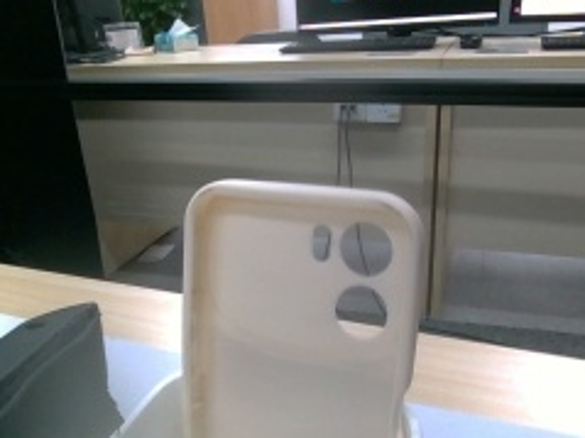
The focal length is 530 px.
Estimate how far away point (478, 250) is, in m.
1.546
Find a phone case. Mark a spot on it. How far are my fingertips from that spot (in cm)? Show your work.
Where the fingertips would meet: at (356, 316), depth ~ 11.2 cm
Phone case: at (299, 434), depth ~ 19.1 cm
Forward = object depth - fingertip depth = 19.1 - 11.2 = 7.9 cm
Right of the fingertips ~ -1.4 cm
Down from the fingertips ~ 4.7 cm
Distance = sqrt(forward**2 + right**2 + down**2) = sqrt(7.9**2 + (-1.4)**2 + 4.7**2) = 9.3 cm
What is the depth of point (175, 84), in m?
1.082
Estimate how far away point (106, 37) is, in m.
1.790
